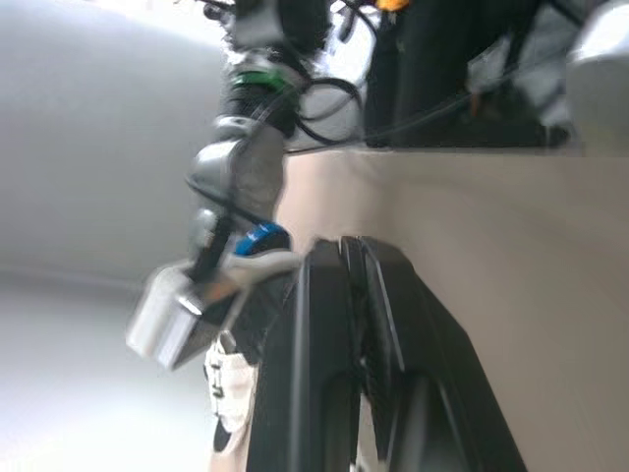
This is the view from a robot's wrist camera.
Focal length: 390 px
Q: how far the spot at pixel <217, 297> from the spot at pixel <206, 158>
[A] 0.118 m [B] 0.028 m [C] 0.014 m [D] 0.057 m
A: A
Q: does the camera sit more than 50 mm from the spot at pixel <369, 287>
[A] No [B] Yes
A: B
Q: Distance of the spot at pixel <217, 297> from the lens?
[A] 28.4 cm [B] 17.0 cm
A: B
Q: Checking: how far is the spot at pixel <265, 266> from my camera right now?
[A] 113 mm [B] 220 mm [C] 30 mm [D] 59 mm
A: B
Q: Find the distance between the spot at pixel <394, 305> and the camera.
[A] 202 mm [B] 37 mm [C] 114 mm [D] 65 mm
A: D
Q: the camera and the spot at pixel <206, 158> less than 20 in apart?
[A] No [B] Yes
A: B
